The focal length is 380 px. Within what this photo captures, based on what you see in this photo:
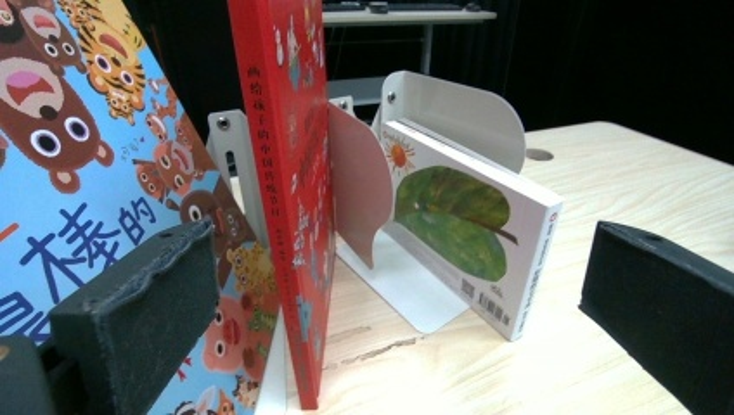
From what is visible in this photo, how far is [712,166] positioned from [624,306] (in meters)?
0.68

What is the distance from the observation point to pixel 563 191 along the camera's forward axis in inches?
19.81

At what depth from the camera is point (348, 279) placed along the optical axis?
1.168 feet

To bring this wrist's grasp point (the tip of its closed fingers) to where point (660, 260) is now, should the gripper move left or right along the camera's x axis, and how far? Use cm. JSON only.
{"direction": "right", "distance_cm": 4.7}

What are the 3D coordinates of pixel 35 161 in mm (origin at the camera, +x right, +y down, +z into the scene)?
(-129, -18, 145)

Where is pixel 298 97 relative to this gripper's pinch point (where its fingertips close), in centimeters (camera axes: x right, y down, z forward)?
(-4.2, -6.0, 6.5)

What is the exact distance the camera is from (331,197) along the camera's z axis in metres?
0.32

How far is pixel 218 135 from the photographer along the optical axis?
0.927 ft

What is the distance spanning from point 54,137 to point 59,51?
0.04m

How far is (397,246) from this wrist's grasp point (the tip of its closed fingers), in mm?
288

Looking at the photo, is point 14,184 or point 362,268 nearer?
point 14,184

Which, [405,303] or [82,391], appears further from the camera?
[405,303]

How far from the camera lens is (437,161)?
300mm

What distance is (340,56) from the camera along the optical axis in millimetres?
2193

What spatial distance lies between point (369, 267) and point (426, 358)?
0.09 metres

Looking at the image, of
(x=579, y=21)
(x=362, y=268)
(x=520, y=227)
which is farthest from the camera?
(x=579, y=21)

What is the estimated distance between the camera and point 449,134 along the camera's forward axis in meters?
0.32

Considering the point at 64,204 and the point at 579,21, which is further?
the point at 579,21

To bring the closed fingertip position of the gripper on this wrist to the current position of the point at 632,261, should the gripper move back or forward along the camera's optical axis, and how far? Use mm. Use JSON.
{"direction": "back", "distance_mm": 36}

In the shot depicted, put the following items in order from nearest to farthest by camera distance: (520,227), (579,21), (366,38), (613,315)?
(613,315) → (520,227) → (579,21) → (366,38)

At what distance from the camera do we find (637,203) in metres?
0.48

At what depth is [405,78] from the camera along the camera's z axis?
0.33 metres

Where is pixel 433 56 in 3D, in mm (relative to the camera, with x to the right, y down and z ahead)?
(439, -1003, 2475)

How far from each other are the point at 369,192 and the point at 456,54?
8.098 feet

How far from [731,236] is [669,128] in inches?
48.91

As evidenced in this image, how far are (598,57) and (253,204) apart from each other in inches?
70.70

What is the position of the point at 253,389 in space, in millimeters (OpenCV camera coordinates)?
(-76, 123, 251)
